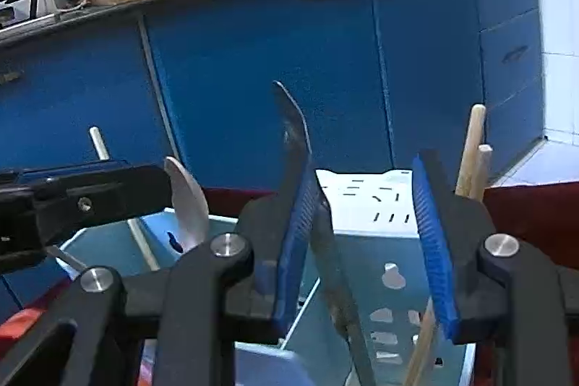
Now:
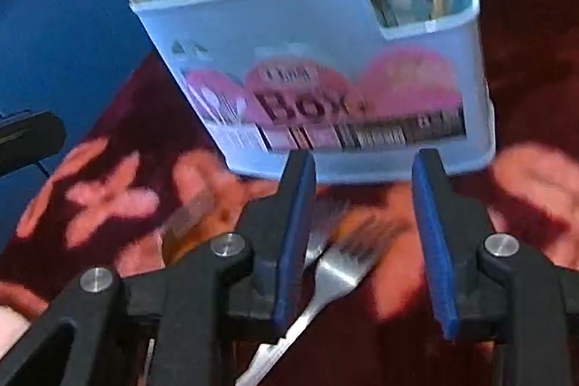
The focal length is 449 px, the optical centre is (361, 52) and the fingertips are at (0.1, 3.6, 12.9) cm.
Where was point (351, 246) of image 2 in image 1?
out of view
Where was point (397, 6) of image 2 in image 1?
[374, 321]
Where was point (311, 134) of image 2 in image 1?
out of view
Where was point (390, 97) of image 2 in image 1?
out of view
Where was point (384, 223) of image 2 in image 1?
out of view
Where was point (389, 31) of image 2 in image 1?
out of view
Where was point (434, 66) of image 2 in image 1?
out of view
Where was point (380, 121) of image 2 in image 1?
out of view
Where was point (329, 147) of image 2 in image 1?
out of view
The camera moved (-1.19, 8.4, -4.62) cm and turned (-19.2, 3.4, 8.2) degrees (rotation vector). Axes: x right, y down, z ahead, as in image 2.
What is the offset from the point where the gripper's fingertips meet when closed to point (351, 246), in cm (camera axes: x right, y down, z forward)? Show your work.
In image 1: out of view, so can't triangulate
Depth ≈ 21.7 cm
Right of the camera ≈ -0.5 cm
Down from the camera ≈ 10.0 cm
From the fingertips = (right, down, depth) - fingertips = (-0.5, 10.0, 21.7) - (0.1, 3.6, 12.9) = (-0.6, 6.4, 8.8) cm
Would closing now pinch that exact spot? no
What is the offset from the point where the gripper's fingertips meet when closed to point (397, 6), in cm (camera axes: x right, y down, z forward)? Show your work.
In image 1: (374, 321)
Lens distortion: too large to triangulate
Depth ≈ 25.3 cm
Right of the camera = (x - centre x) * depth / focal length = (397 - 361) * 25.3 / 449 = 2.0 cm
Down from the camera = (y - centre y) * depth / focal length = (6 - 52) * 25.3 / 449 = -2.6 cm
From the fingertips = (right, down, depth) - fingertips = (2.0, -2.6, 25.3) - (0.1, 3.6, 12.9) = (1.9, -6.2, 12.4) cm
Would closing now pinch that exact spot? no
